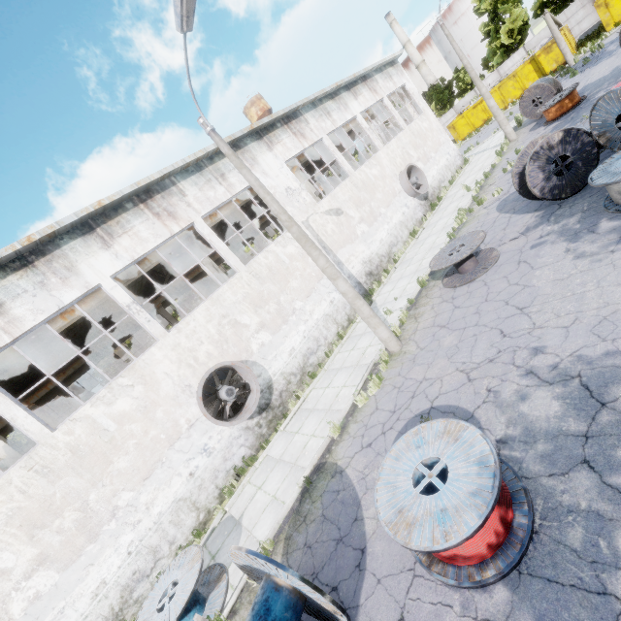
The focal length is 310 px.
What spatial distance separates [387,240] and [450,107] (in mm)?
40239

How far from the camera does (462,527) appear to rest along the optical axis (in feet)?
12.8

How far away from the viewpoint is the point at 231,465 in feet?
35.8

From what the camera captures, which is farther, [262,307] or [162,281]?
[162,281]

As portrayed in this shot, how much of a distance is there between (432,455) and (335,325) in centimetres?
993

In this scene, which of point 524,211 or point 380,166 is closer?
point 524,211

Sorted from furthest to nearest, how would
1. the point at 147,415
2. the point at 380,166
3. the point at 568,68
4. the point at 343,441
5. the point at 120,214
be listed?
the point at 568,68 → the point at 380,166 → the point at 120,214 → the point at 147,415 → the point at 343,441

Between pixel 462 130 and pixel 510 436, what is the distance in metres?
41.9

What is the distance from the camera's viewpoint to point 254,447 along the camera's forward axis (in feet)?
37.6

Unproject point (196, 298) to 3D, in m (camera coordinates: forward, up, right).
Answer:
(29.97, 1.17, -11.00)

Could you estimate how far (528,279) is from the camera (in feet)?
27.2

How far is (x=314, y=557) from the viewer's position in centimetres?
621

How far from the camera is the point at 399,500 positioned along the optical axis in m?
4.82

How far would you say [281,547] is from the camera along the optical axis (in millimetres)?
7035

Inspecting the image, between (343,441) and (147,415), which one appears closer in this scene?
(343,441)

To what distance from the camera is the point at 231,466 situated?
35.7 ft

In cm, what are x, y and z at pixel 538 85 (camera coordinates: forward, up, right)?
(1922, 1390, 1408)

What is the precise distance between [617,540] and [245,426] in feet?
32.9

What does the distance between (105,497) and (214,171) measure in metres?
12.4

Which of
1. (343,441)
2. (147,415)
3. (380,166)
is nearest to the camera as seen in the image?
(343,441)

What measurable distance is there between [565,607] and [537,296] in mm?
6132

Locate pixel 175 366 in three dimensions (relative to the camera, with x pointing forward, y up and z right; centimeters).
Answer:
(1073, -193, -468)

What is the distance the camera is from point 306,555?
640cm
